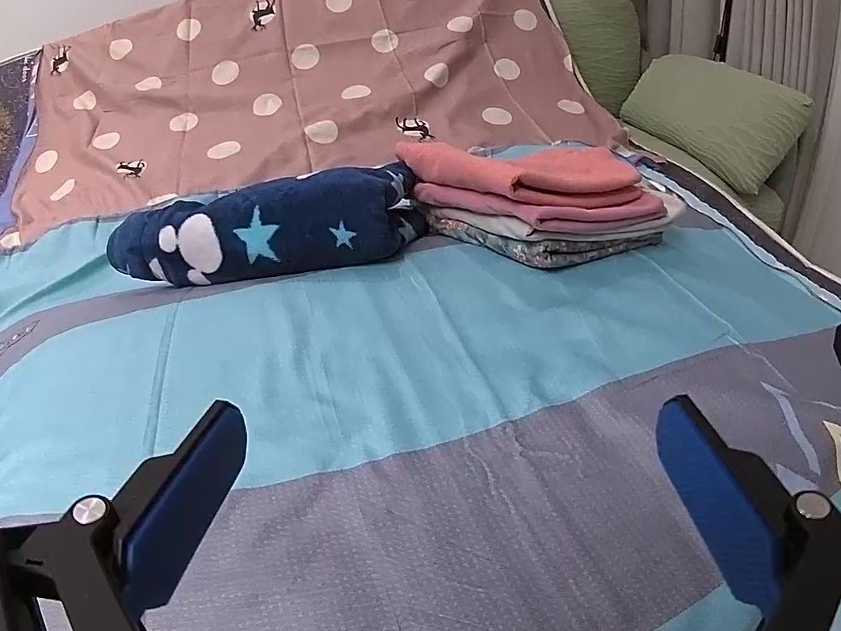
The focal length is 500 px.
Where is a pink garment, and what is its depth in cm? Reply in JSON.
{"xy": [552, 175], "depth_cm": 45.1}
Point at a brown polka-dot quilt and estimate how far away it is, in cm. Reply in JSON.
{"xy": [279, 77], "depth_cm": 106.6}
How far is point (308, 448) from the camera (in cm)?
29.5
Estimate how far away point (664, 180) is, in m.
0.840
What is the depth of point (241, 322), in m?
0.411
